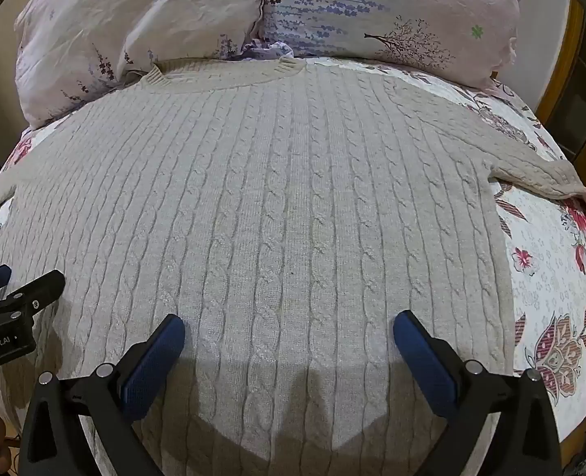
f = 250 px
Give a pixel on the sweater, and its distance along the optical axis in inches.
(274, 208), 6 inches
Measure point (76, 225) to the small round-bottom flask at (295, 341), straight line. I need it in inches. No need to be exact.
There isn't a small round-bottom flask in this view.
Compute the depth of point (143, 327) in camera coordinates. I need it in inches. No need to be exact.
5 inches
Taking point (142, 429) as the reference, how far behind it is point (497, 260) in depth? I need it in inches. No need to be exact.
2 inches
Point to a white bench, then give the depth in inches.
This photo doesn't show any white bench.
